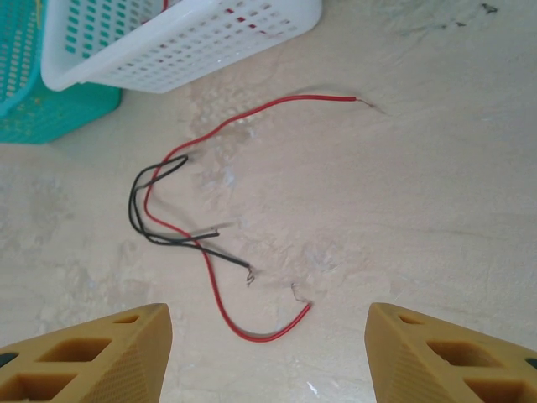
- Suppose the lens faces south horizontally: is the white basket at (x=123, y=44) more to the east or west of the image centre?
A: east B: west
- A
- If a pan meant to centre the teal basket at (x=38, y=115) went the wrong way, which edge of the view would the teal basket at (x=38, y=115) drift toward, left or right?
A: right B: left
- B
